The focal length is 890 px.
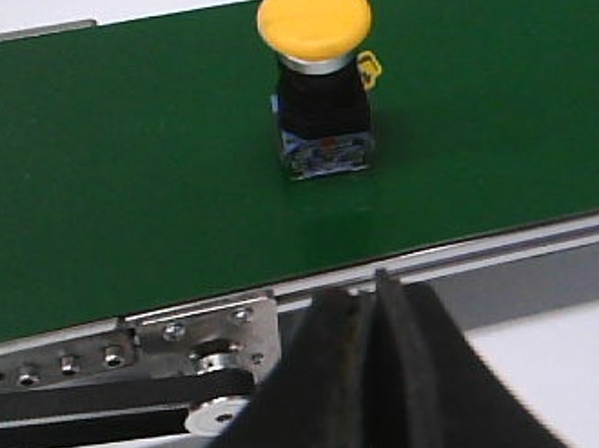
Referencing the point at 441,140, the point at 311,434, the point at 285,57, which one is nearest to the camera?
the point at 311,434

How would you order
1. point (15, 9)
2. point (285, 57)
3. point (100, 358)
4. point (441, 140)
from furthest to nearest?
1. point (15, 9)
2. point (441, 140)
3. point (100, 358)
4. point (285, 57)

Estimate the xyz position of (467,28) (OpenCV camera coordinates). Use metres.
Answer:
(0.075, -0.088, 0.392)

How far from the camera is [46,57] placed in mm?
396

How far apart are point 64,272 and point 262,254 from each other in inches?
2.77

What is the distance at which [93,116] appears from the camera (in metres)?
0.375

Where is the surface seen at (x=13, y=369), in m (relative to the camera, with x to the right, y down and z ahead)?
(-0.096, 0.048, 0.319)

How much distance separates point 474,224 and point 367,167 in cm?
4.8

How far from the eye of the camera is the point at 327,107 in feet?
1.035

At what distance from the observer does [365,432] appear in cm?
9.6

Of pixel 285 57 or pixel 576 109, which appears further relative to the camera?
pixel 576 109

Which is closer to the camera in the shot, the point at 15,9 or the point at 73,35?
the point at 73,35

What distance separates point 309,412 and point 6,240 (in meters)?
0.281

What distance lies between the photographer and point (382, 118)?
36.5 cm

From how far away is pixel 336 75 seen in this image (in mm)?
302

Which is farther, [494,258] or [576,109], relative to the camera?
[576,109]

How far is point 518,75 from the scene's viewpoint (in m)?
0.374

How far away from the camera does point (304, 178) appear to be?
0.349m

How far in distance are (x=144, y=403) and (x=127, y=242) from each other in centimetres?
5.8

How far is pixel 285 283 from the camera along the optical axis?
1.069 ft

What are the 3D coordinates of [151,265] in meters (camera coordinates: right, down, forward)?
(-0.053, 0.015, 0.331)

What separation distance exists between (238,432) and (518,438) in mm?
24

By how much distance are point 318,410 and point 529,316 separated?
0.323 meters
